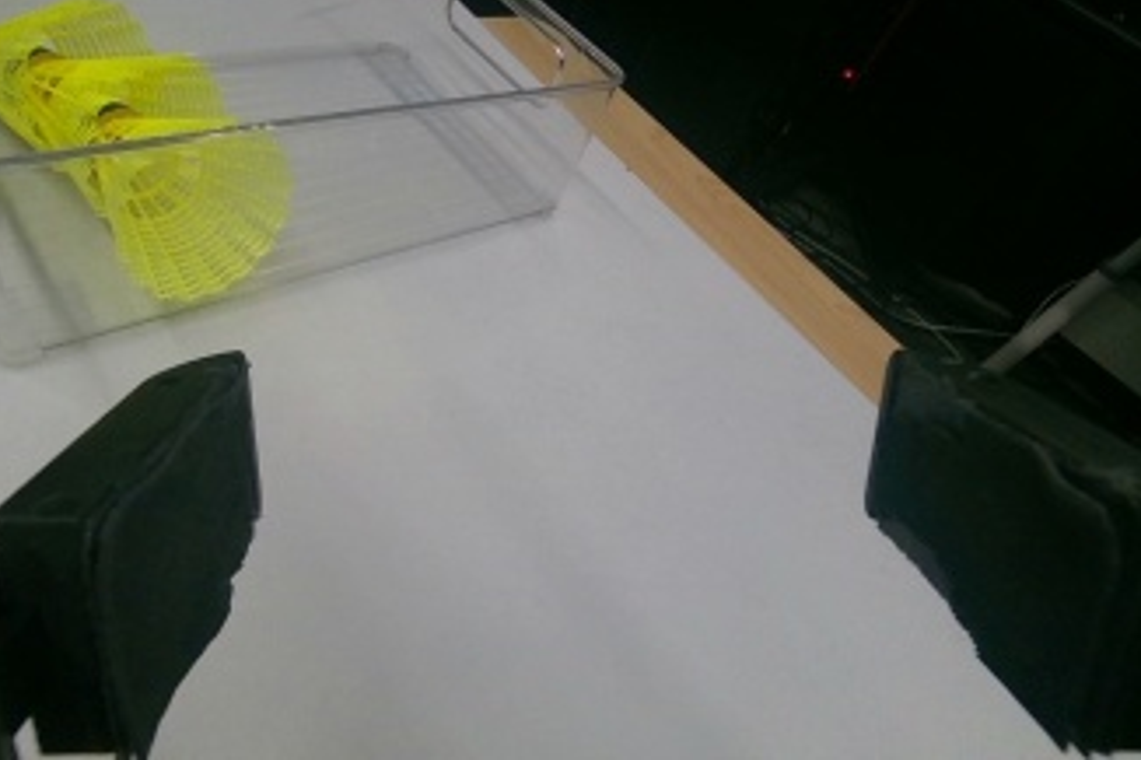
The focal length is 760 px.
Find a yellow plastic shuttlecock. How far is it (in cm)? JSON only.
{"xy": [61, 68], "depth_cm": 26.1}
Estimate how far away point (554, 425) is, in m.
0.29
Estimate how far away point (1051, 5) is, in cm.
88.0
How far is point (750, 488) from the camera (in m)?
0.30
